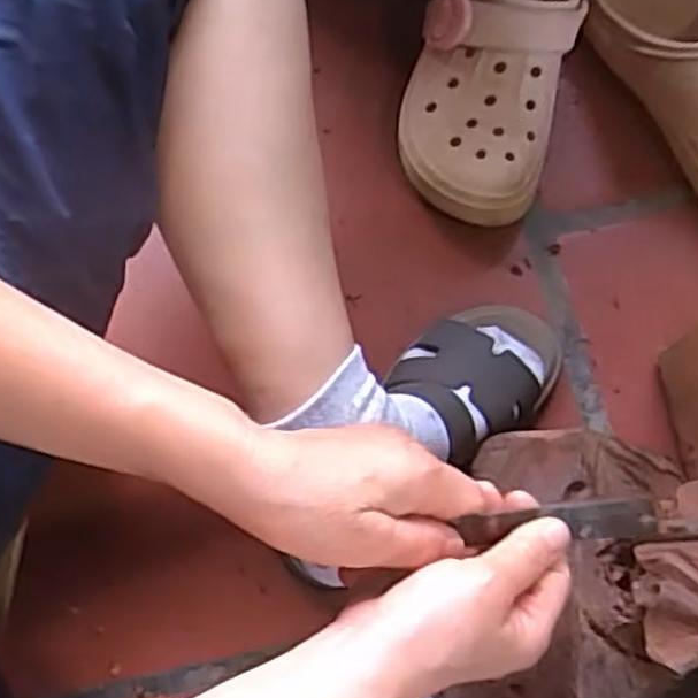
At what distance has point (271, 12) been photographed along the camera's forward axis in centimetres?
41.5

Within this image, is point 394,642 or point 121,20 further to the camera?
point 121,20

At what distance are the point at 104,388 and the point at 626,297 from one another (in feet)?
1.43

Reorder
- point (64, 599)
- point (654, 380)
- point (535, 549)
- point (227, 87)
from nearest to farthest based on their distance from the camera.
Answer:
point (535, 549)
point (227, 87)
point (64, 599)
point (654, 380)

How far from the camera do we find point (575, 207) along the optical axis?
665 millimetres

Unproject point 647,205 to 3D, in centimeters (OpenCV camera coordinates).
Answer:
(22.2, -10.5, 65.9)

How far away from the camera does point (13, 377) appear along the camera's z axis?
312 millimetres

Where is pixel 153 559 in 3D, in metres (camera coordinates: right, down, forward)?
(-0.138, 0.148, 0.571)

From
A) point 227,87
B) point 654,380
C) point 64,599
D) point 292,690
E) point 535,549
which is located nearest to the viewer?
point 292,690

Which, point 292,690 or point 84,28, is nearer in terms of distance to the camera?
point 292,690

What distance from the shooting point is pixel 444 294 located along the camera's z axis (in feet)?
2.06

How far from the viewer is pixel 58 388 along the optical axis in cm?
31.8

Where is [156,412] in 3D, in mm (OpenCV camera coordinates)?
(-76, 25, 327)

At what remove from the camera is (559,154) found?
68.1cm

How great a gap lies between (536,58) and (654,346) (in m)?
0.22

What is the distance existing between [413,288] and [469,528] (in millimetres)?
275

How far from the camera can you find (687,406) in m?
0.58

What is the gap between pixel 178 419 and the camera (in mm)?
330

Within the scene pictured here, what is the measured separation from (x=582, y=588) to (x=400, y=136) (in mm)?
353

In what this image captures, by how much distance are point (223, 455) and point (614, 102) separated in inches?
18.67

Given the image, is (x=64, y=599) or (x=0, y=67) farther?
(x=64, y=599)

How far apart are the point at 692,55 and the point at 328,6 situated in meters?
0.26

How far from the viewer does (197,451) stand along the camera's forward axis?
328 mm
